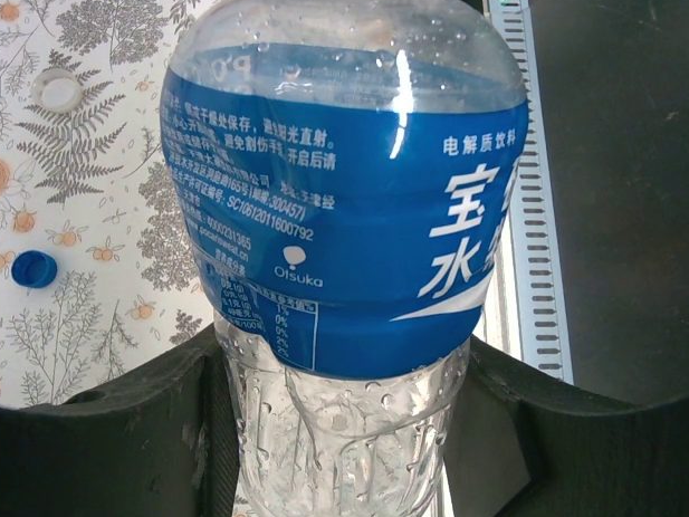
Question: is the squat bottle at (341, 216) more distant from the lens than the spot at (10, 168)
Write 1 for yes and 0 for no.
Answer: 0

Question: In this image, is the spot at (225, 41) over 10 cm away from the camera? Write 1 for yes and 0 for no.
Answer: 0

Question: Taking the spot at (649, 475) as the reference, how far behind it is the spot at (660, 203) in depth? Tell me briefly.
Answer: 35.2 cm farther.

Question: So how far away from us is the spot at (146, 226) in this picture? Tell me briefly.
Answer: Roughly 37.4 cm from the viewpoint.

